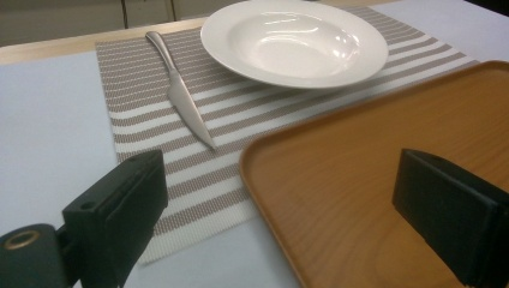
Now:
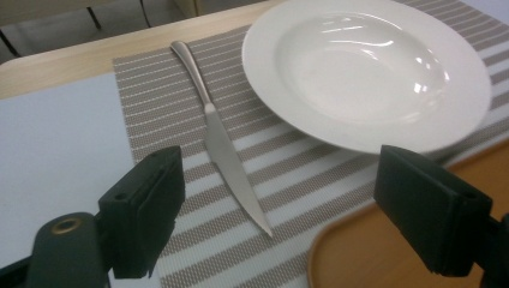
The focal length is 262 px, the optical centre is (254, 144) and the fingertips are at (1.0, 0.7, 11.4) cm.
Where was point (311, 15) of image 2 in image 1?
[255, 11]
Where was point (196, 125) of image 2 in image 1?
[162, 84]
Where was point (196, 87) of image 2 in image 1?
[164, 61]
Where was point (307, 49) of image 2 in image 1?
[254, 36]
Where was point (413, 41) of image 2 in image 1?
[331, 26]
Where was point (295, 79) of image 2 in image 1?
[245, 53]
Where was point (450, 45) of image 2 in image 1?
[357, 25]
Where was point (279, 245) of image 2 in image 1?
[221, 157]
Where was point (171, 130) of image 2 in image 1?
[140, 87]
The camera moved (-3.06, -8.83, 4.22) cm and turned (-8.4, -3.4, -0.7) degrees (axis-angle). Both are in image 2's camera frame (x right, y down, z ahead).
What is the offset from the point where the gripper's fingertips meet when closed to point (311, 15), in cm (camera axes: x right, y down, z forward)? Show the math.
In image 1: (255, 11)
Lens distortion: small
With the camera's turn undone = (255, 11) rotated by (8.4, 3.4, 0.7) degrees = (273, -42)
Disparity in y = -42 - 15 = -57 px
Pixels from centre = -42 - 144 = -186 px
Depth = (focal length * move down - pixels from centre * move ahead) / disparity = (262 * (-8.83) - (-186) * 4.22) / (-57) = (-2313.46 - (-784.92)) / (-57) = -1528.54 / (-57) = 26.8 cm
Right of the camera ≈ 5.8 cm
Down from the camera ≈ -13.3 cm
From the fingertips = (right, down, depth) - fingertips = (5.8, -13.3, 26.8) - (1.0, 0.7, 11.4) = (4.8, -14.0, 15.4) cm
Between the fingers? no
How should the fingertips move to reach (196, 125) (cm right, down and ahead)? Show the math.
In image 1: (162, 84)
Lens distortion: small
With the camera's turn undone = (162, 84) rotated by (8.4, 3.4, 0.7) degrees = (176, 42)
Disparity in y = 42 - 125 = -83 px
Pixels from centre = 42 - 144 = -102 px
Depth = (focal length * move down - pixels from centre * move ahead) / disparity = (262 * (-8.83) - (-102) * 4.22) / (-83) = (-2313.46 - (-430.44)) / (-83) = -1883.02 / (-83) = 22.7 cm
Right of the camera = (x - centre x) * depth / focal length = (196 - 254) * 22.7 / 262 = -5.0 cm
Down from the camera = (y - centre y) * depth / focal length = (125 - 144) * 22.7 / 262 = -1.6 cm
From the fingertips = (right, down, depth) - fingertips = (-5.0, -1.6, 22.7) - (1.0, 0.7, 11.4) = (-6.0, -2.3, 11.3) cm
Between the fingers? no
